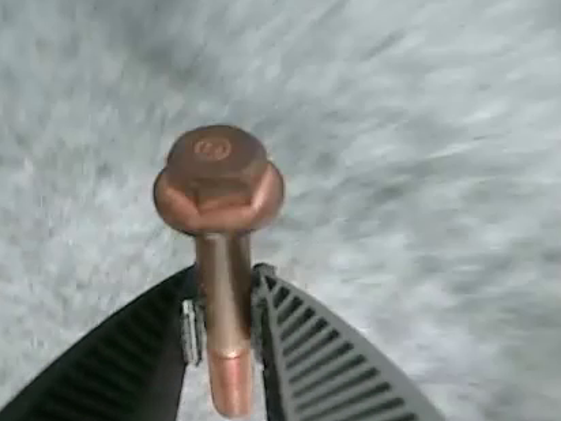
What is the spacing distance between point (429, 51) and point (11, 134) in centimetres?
13.2

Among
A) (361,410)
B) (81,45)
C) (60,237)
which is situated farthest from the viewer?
(60,237)

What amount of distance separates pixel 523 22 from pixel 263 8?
0.247ft

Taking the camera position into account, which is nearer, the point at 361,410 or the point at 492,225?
the point at 361,410

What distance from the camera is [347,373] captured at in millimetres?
97

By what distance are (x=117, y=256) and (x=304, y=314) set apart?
115 millimetres

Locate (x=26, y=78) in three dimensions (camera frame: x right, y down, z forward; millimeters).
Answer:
(-78, -41, 184)

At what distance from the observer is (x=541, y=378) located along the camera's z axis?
0.239 m

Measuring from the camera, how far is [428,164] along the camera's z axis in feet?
0.662

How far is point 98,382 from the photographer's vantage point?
0.096m

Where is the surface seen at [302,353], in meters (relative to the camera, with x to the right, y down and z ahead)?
(0.004, 0.023, 0.102)

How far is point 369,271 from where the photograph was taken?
218mm

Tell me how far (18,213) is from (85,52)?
0.199 ft

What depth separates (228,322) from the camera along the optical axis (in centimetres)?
11.8

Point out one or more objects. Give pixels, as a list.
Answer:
- copper bolt (217, 192)

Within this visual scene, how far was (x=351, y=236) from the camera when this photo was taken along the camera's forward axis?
21.2cm

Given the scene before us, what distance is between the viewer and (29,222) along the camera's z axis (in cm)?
20.4

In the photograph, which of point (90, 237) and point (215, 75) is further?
point (90, 237)
